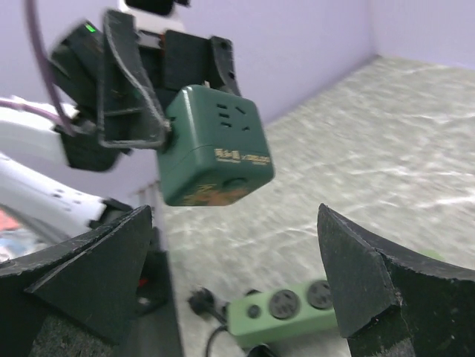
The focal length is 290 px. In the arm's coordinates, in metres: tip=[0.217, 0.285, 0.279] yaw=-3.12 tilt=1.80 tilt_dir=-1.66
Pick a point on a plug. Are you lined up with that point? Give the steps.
Plug: pixel (211, 145)
Spot straight below the gripper: below the picture
Gap right in the picture ≈ 0.001 m
Gap up in the picture ≈ 0.026 m
Picture right, in the arm's axes = (cos(yaw), sin(yaw)) = (cos(-3.12), sin(-3.12)) = (-1.000, -0.022)
Picture up, in the arm's axes = (-sin(yaw), cos(yaw)) = (0.022, -1.000)
Move = gap right × picture right + gap up × picture up = 0.001 × (-1.000, -0.022) + 0.026 × (0.022, -1.000) = (0.000, -0.026) m
Target = tip + move = (0.217, 0.285) + (0.000, -0.026) = (0.217, 0.259) m
Distance to move = √(0.000² + (-0.026)²) = 0.026 m
Lined up (within 0.02 m)? 0.026 ≥ 0.02, so no
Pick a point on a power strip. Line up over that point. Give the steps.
Power strip: pixel (289, 312)
Spot straight below the gripper: below the picture
Gap right in the picture ≈ -0.038 m
Gap up in the picture ≈ 0.064 m
Picture right, in the arm's axes = (cos(yaw), sin(yaw)) = (cos(-3.12), sin(-3.12)) = (-1.000, -0.022)
Picture up, in the arm's axes = (-sin(yaw), cos(yaw)) = (0.022, -1.000)
Move = gap right × picture right + gap up × picture up = -0.038 × (-1.000, -0.022) + 0.064 × (0.022, -1.000) = (0.039, -0.063) m
Target = tip + move = (0.217, 0.285) + (0.039, -0.063) = (0.256, 0.222) m
Distance to move = √(0.039² + (-0.063)²) = 0.074 m
Already lined up (within 0.02 m)? 0.074 ≥ 0.02, so no
